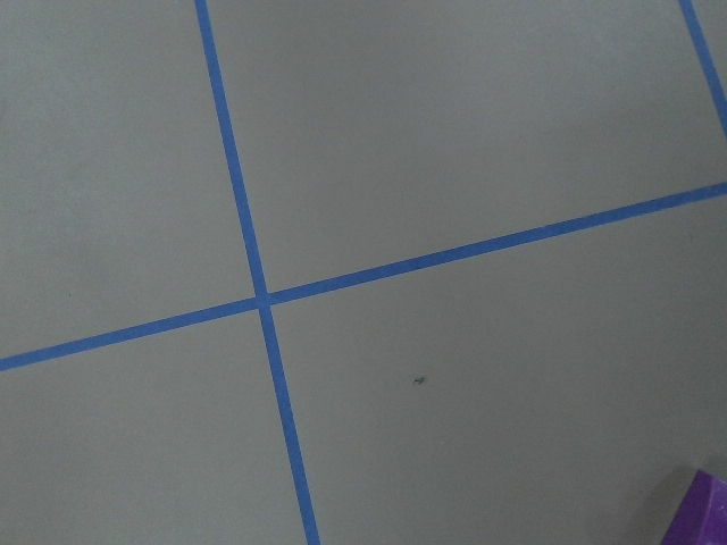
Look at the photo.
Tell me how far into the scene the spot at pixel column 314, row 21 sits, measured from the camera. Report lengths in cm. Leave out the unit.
45.5
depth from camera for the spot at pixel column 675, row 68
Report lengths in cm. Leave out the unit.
43.2
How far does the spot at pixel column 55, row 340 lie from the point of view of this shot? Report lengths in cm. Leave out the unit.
43.6
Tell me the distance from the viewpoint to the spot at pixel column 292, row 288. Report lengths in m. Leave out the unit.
0.429
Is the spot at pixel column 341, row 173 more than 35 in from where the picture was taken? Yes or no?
no
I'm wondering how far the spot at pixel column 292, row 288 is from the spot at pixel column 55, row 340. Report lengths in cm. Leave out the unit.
20.2
